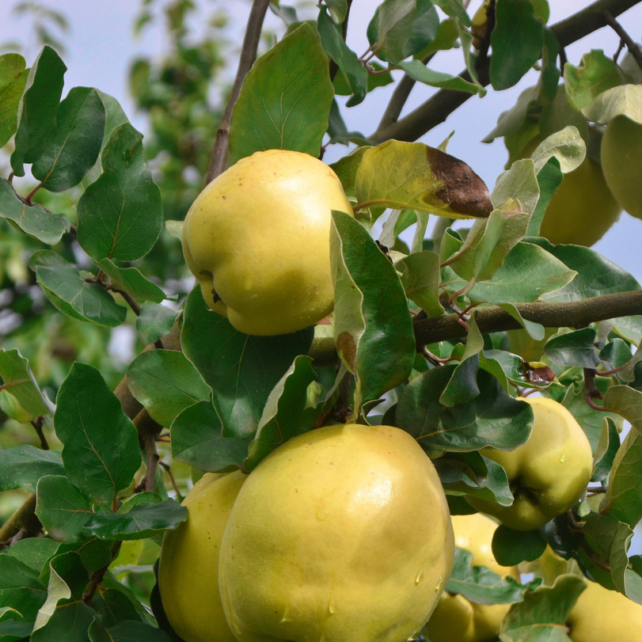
(1) Need depth of the ripe yellow fruit at x=335, y=550 from the camera.
(A) 0.533 metres
(B) 0.799 metres
(C) 0.237 metres
(D) 0.355 metres
Solution: A
(2) please estimate depth for the green leaf at x=368, y=312
(A) 0.321 metres
(B) 1.001 metres
(C) 0.567 metres
(D) 0.182 metres
Solution: C
(3) Straight-line distance, the ripe yellow fruit at x=335, y=550 to the green leaf at x=368, y=312?
(A) 0.297 metres
(B) 0.164 metres
(C) 0.538 metres
(D) 0.091 metres
Solution: D
(4) The point at x=272, y=207 closer than 1 metre to the lens?
(A) No
(B) Yes
Solution: B
(5) What is the direct line distance between the point at x=423, y=273 and the point at x=272, y=207?
(A) 0.125 metres
(B) 0.061 metres
Solution: B
